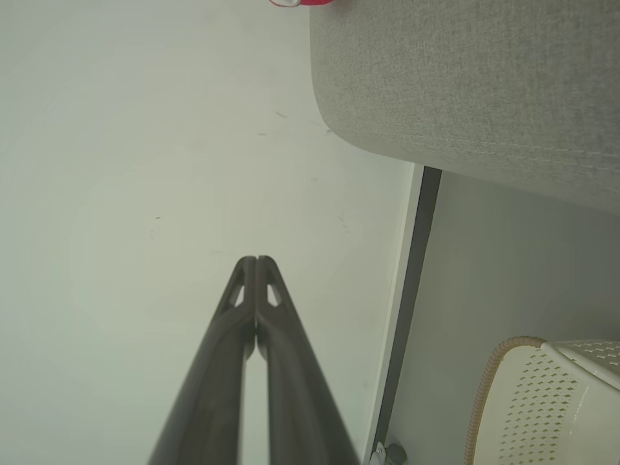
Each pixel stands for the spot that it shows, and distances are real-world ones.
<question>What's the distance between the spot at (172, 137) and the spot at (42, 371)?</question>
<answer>0.60 metres.</answer>
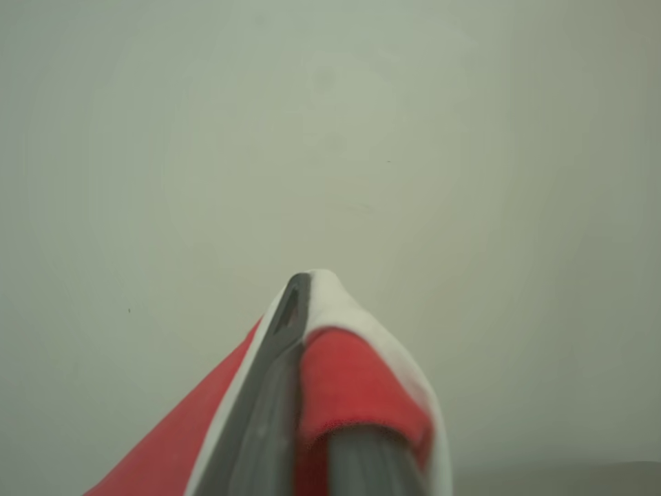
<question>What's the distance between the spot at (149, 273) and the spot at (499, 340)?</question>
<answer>0.74 metres.</answer>
